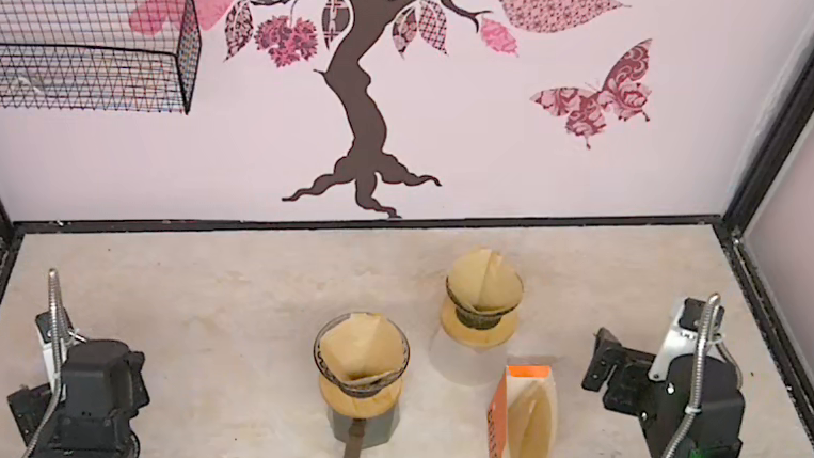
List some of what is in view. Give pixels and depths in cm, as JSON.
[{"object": "wooden ring dripper holder", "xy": [362, 408], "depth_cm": 89.5}, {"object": "brown paper coffee filter", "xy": [361, 345], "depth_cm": 90.7}]
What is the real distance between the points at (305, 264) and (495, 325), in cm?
34.3
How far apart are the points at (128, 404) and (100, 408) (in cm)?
3.9
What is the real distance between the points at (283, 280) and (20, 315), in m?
0.382
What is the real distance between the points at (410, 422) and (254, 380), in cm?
21.7
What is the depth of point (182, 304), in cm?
113.9
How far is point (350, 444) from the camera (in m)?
0.905
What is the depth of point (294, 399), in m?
1.036
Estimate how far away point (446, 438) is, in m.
0.997
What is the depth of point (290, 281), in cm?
116.6
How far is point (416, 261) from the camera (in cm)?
117.2
